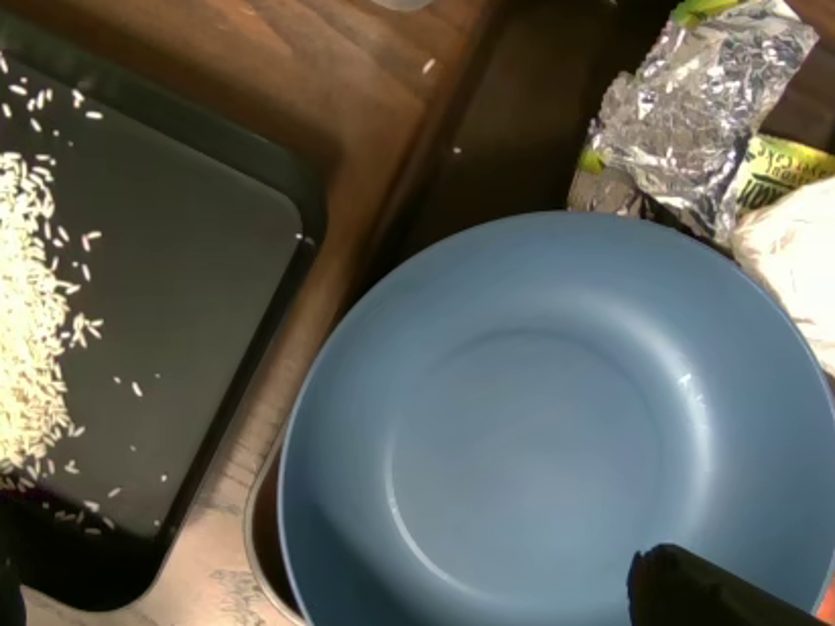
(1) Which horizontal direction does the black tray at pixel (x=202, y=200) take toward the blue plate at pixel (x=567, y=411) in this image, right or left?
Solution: right
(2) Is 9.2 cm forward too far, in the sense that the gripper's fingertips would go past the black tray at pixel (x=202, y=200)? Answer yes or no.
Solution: no
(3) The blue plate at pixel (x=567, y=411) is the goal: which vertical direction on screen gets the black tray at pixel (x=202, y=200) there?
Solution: down
